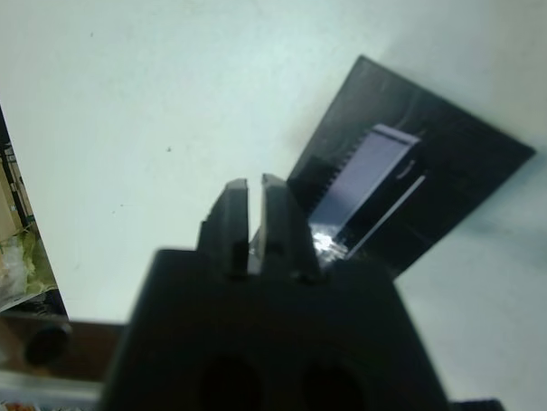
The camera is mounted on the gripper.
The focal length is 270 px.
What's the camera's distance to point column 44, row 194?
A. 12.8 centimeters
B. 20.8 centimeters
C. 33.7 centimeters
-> C.
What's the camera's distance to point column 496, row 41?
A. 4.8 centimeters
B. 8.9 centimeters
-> B.
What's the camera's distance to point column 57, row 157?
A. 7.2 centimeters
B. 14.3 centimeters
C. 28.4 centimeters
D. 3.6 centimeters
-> C.
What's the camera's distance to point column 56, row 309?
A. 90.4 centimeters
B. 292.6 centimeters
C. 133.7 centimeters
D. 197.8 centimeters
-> B.
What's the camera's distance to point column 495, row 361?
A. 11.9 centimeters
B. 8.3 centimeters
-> A.
